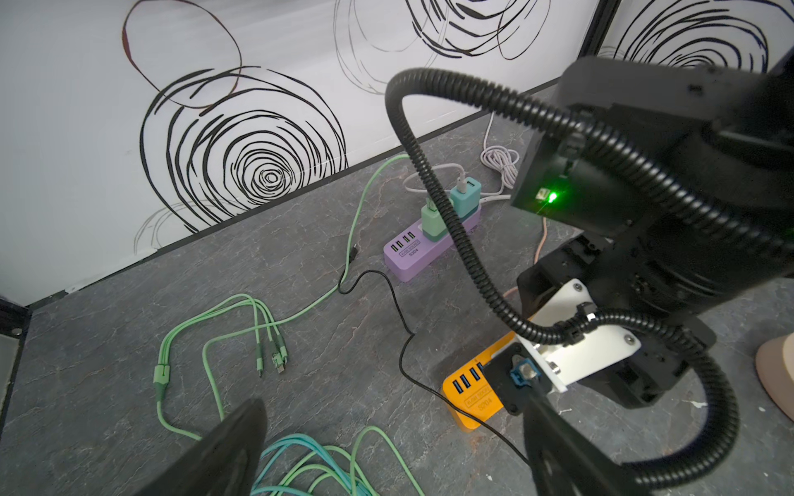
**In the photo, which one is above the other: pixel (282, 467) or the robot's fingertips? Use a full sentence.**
In the photo, the robot's fingertips are above pixel (282, 467).

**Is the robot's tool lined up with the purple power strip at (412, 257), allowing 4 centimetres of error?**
nope

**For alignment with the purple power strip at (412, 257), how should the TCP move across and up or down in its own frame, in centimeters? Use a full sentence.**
The in-plane displacement from the gripper axis to the purple power strip at (412, 257) amounts to 2.9 centimetres to the right and 8.6 centimetres down.

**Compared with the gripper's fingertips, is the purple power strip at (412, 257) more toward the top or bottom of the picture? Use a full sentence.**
The purple power strip at (412, 257) is closer to the top edge than the gripper's fingertips.

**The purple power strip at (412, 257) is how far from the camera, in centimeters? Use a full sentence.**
The purple power strip at (412, 257) sits 37.2 centimetres from the camera.

